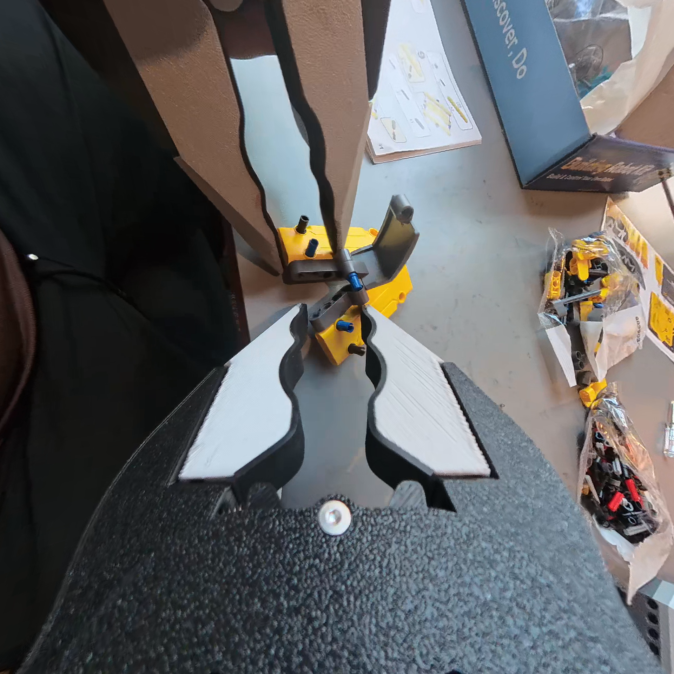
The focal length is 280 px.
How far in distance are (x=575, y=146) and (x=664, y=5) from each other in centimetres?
7.3

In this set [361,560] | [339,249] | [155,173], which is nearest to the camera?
[361,560]

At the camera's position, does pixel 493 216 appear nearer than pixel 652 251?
Yes

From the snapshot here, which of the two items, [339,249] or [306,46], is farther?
[339,249]

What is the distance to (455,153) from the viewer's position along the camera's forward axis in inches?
9.17

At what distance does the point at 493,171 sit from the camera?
0.814 feet

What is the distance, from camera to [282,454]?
6.8 centimetres

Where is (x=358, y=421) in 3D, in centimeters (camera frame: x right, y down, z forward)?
(1.2, 4.7, 15.7)

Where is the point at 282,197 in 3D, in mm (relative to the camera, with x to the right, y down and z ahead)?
(-32, -81, 165)

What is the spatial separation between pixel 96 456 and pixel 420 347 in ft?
0.696

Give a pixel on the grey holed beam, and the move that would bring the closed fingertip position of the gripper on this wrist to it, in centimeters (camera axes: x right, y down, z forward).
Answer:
(328,310), offset (-0.4, 0.1, -1.2)

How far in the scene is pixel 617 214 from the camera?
0.324m

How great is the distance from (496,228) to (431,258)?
0.269 ft

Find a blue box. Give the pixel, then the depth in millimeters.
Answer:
(529, 91), 239 millimeters

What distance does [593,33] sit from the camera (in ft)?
0.927

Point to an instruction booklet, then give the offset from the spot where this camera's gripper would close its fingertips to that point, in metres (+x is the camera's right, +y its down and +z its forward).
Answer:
(419, 91), offset (0.067, -0.184, 0.075)

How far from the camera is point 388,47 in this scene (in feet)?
0.718

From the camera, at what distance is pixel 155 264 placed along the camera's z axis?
30.3 centimetres

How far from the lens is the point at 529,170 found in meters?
0.250

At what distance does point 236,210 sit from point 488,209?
0.215 m

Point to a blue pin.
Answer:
(344, 326)
